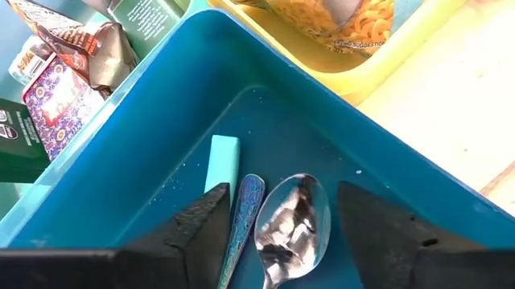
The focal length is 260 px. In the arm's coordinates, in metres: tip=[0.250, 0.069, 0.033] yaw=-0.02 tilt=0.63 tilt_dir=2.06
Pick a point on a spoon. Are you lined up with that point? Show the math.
Spoon: at (291, 225)
Spot straight below the gripper: (299, 193)
Gap right in the image ≈ -0.006 m
Gap up in the image ≈ -0.016 m
Image right, in the arm's axes = (cos(yaw), sin(yaw)) = (cos(-0.02), sin(-0.02)) = (1.000, -0.020)
Image up, in the arm's axes = (-sin(yaw), cos(yaw)) = (0.020, 1.000)
Move = gap right × image right + gap up × image up = -0.006 × (1.000, -0.020) + (-0.016) × (0.020, 1.000) = (-0.006, -0.016) m
Target = tip + move = (0.250, 0.069) + (-0.006, -0.016) = (0.244, 0.053) m
Length of the move = √((-0.006)² + (-0.016)²) = 0.017 m
Lined up (within 0.02 m)? 0.017 < 0.02, so yes
